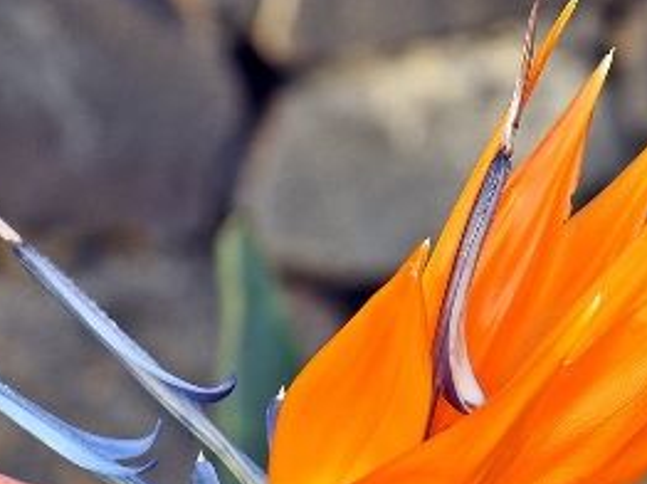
**what depth is the orange petal at <527, 240> at
Options: 23.4 inches | 38.0 inches**
23.4 inches

**What depth would a depth sensor at the camera report for the blue petal at <149, 371>?
Options: 23.8 inches | 50.8 inches**
23.8 inches

**Give the 3D distance separating the orange petal at <527, 240> and the blue petal at <149, 371>.
Options: 2.7 inches | 1.5 inches**
2.7 inches

